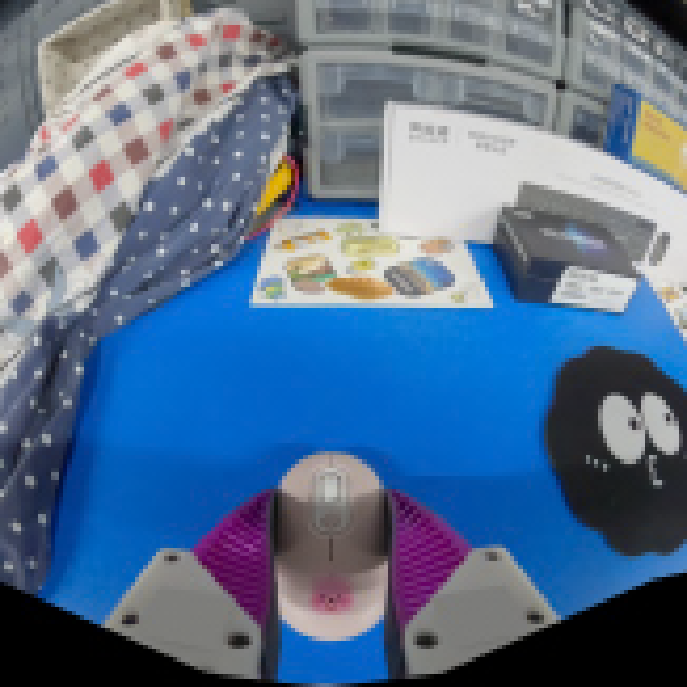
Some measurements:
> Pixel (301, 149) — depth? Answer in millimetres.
approximately 396 mm
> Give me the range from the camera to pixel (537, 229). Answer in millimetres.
approximately 312 mm
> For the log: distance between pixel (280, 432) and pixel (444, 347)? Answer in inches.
approximately 5 in
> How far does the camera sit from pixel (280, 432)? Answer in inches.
approximately 9 in
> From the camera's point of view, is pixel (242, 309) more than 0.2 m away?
yes
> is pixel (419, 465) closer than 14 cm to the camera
no
